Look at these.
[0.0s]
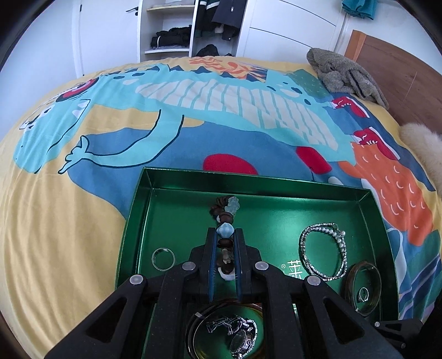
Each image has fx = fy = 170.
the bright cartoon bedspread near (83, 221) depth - 129 millimeters
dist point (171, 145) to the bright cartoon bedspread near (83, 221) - 143 millimeters
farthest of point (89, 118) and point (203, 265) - point (89, 118)
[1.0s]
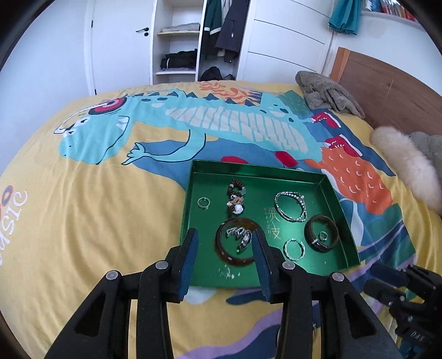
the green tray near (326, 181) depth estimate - 340 millimeters
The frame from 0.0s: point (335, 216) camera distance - 185 millimeters
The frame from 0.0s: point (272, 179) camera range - 163 millimeters
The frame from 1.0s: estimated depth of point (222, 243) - 240 millimeters
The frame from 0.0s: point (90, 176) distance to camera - 160 millimeters
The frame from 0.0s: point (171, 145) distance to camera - 207 millimeters
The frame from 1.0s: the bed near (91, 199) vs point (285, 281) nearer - point (285, 281)
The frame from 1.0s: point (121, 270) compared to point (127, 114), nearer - point (121, 270)
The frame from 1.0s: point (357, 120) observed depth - 526 millimeters
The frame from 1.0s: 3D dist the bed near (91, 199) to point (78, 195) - 39 millimeters
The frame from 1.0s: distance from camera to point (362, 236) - 261 millimeters
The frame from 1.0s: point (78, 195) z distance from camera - 249 millimeters
